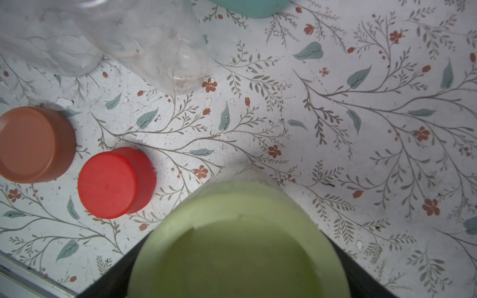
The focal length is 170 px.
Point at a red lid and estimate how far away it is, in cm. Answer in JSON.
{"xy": [116, 179], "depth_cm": 17.0}
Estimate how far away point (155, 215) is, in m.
0.199
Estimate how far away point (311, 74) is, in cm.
19.4
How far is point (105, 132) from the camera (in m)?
0.203
